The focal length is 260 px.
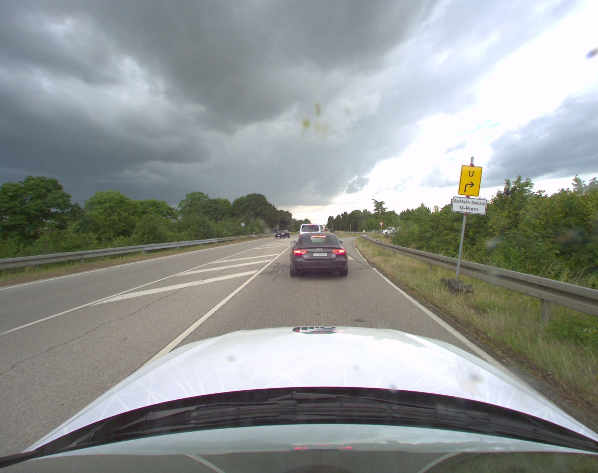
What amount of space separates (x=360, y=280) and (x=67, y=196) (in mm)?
41411

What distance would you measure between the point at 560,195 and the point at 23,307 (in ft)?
71.2

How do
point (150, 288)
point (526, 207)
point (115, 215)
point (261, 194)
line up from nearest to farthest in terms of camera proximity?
point (150, 288) < point (526, 207) < point (115, 215) < point (261, 194)

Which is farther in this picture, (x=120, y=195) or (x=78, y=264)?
(x=120, y=195)

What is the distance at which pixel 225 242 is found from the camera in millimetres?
30391

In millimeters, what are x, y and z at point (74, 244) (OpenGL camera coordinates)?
(-10796, -389, -13260)

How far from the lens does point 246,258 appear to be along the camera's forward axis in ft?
46.1

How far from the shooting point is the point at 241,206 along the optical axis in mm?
78072

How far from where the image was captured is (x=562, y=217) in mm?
12965

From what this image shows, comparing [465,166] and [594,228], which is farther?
[594,228]

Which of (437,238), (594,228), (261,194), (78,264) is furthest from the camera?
(261,194)

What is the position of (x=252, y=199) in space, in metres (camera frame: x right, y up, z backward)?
(-13.37, 10.59, -76.53)

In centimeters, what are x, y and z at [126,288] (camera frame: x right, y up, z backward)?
(-454, -135, -725)

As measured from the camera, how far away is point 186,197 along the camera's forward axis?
77.8 meters

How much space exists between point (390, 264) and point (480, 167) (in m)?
4.93

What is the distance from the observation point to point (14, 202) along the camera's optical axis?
34.2 meters

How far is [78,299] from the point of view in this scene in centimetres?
626

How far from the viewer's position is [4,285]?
8092mm

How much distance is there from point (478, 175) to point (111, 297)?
848 centimetres

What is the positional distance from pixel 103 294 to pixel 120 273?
399 centimetres

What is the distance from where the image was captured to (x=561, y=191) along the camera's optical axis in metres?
14.7

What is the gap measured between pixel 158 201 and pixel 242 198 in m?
24.2

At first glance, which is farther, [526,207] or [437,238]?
[437,238]
